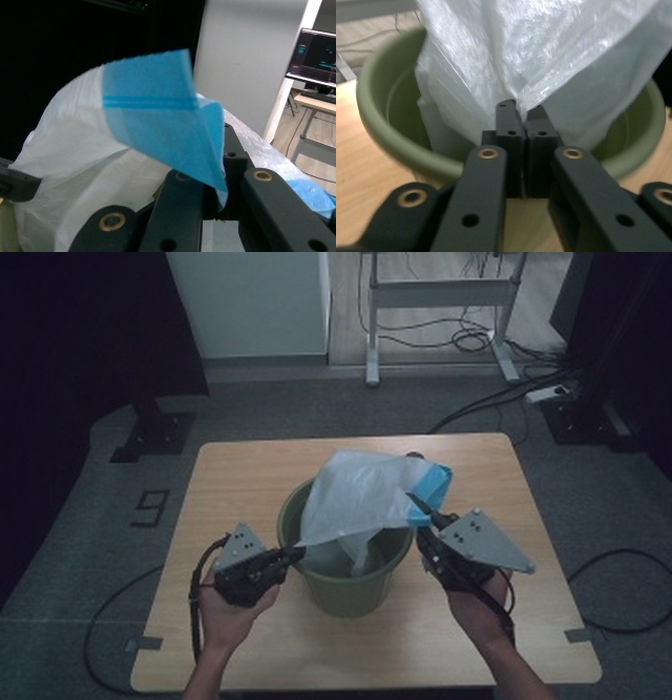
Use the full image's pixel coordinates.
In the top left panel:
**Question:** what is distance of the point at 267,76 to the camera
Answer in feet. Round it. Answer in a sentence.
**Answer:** The camera is 5 ft from the point at 267,76.

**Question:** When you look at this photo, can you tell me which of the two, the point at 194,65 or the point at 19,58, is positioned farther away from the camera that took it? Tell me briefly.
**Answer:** Farther: the point at 194,65

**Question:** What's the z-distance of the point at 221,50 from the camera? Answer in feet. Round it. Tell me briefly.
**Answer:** Approximately 6 ft.

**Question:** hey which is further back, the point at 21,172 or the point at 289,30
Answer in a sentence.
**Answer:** The point at 289,30 is farther.

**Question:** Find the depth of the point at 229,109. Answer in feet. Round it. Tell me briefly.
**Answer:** Estimated at 6 ft.

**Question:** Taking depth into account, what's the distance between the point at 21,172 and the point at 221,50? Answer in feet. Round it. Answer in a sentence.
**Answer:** I get 6 ft.

